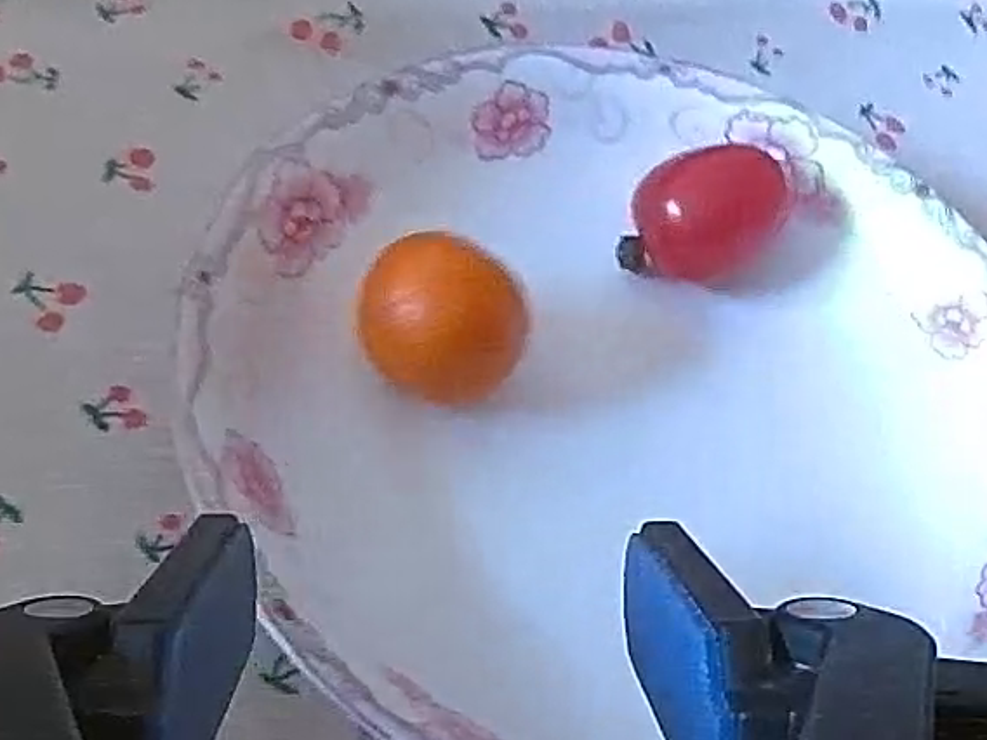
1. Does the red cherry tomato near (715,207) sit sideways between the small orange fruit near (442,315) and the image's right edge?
yes
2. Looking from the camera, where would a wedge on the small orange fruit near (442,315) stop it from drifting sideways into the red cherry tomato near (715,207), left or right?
right
